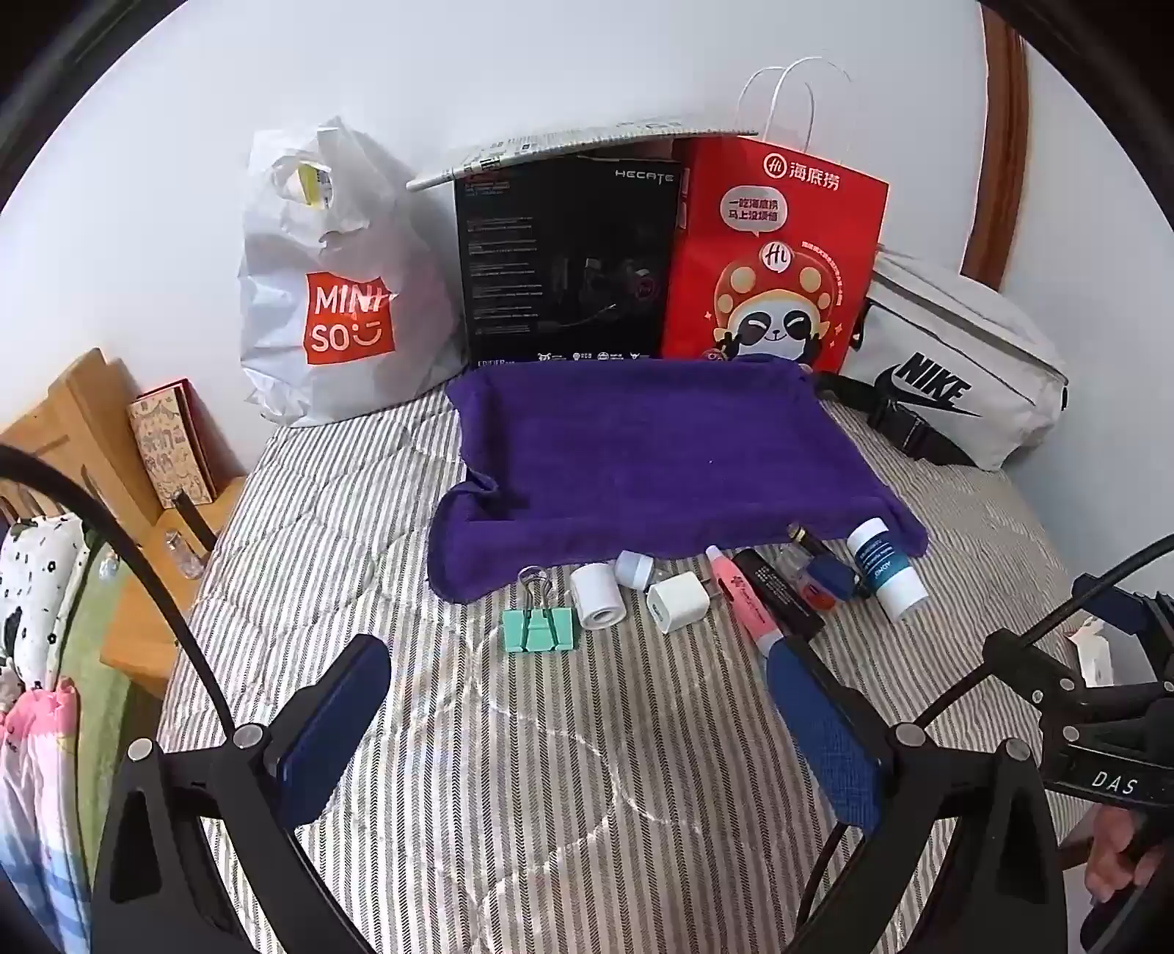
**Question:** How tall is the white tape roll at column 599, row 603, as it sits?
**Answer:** 2.5 centimeters

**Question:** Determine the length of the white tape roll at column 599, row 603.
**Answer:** 4.1 centimeters

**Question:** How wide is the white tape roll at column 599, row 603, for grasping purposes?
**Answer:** 2.8 centimeters

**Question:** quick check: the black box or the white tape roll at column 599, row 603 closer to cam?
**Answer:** the white tape roll

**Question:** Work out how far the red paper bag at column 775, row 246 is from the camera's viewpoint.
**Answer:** 36.7 centimeters

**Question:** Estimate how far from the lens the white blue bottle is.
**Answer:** 26.6 centimeters

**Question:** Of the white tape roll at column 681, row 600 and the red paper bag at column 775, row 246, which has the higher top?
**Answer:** the red paper bag

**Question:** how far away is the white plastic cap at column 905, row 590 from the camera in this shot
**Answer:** 25.2 centimeters

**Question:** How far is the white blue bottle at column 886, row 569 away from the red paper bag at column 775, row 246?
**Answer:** 32.4 centimeters

